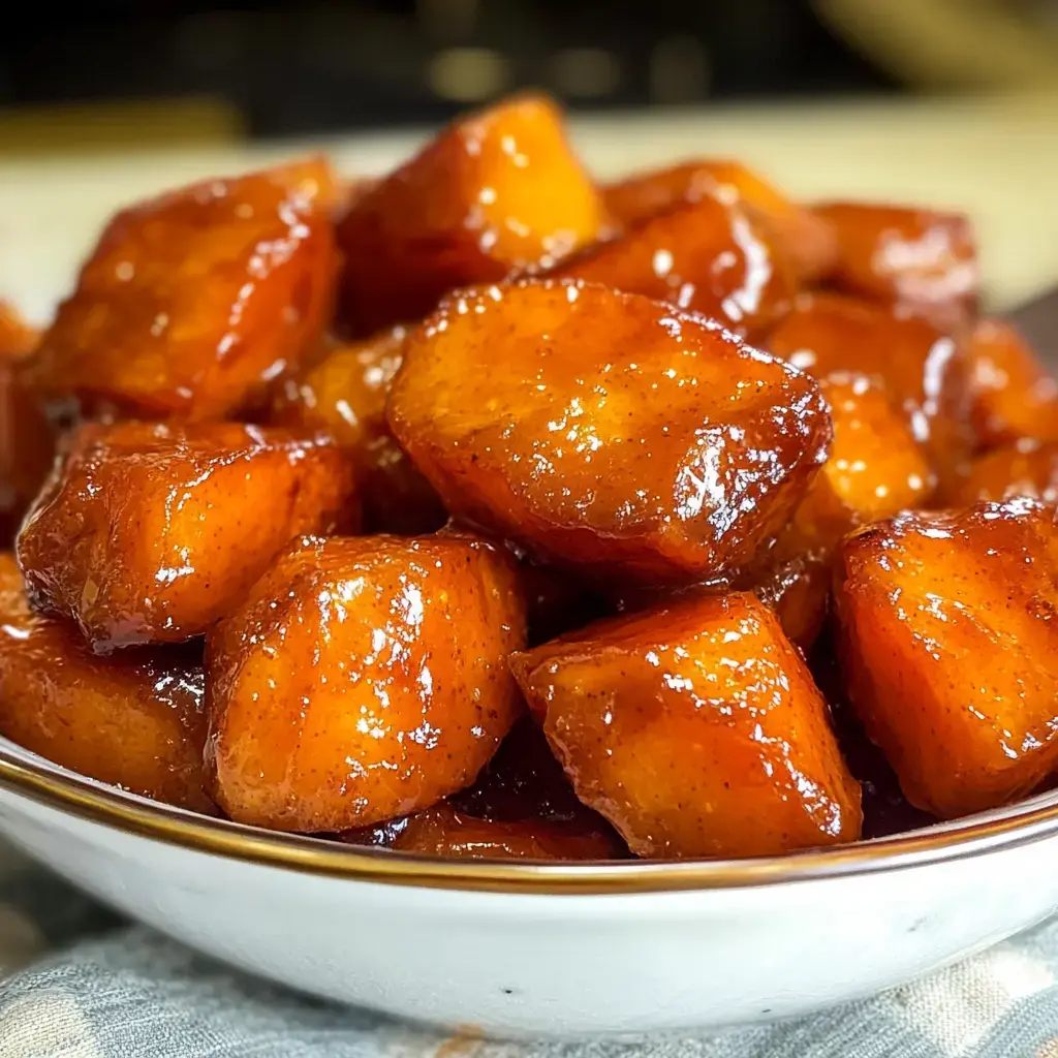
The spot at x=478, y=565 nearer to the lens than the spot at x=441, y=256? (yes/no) Yes
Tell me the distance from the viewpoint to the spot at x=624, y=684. ~197 millimetres
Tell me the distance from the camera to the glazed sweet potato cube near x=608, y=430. ~210 millimetres
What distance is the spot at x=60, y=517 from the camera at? ~219 millimetres
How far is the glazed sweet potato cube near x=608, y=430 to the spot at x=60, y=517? ~61 millimetres
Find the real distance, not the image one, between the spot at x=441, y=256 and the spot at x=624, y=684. ~80 millimetres
